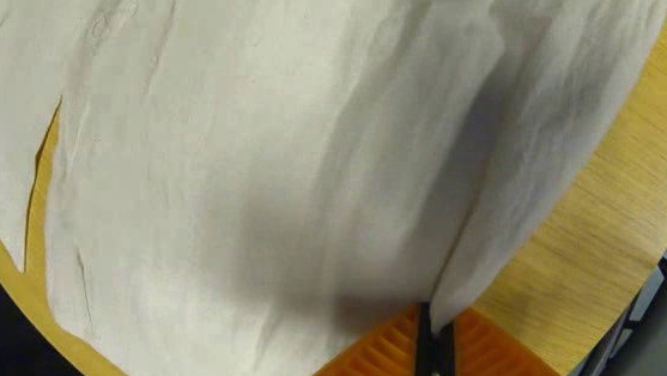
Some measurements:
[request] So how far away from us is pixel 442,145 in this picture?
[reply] 126mm
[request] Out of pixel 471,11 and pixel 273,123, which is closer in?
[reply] pixel 471,11
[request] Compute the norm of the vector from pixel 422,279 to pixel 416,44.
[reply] 97mm
